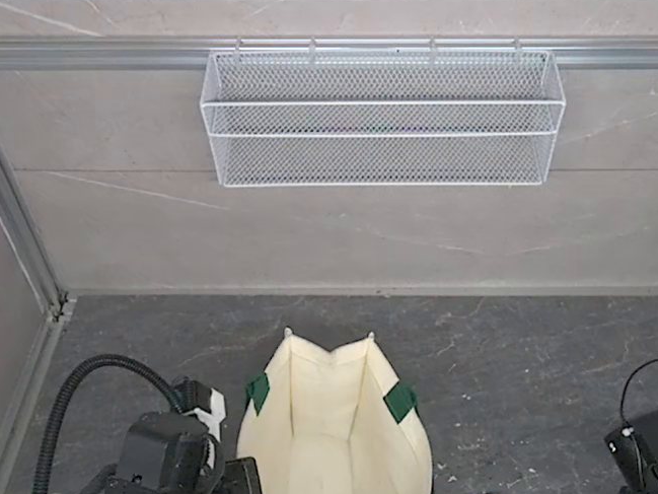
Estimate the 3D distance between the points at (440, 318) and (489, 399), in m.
0.175
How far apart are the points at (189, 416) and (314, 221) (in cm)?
57.8
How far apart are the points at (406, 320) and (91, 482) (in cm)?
70.4
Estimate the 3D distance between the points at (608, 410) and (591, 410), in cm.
2.6
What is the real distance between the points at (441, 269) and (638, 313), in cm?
33.2
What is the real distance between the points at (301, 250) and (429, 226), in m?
0.222
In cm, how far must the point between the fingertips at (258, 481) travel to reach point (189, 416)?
14.9
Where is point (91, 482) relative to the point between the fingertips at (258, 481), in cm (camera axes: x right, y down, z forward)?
-10.0, -3.3, -20.0
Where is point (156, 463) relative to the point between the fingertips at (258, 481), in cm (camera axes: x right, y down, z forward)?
-4.3, -5.1, -22.2
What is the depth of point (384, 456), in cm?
87.6
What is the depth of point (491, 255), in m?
1.190
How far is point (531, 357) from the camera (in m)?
1.150
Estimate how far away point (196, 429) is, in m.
0.586
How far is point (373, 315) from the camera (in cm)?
120.5
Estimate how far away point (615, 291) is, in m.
1.235
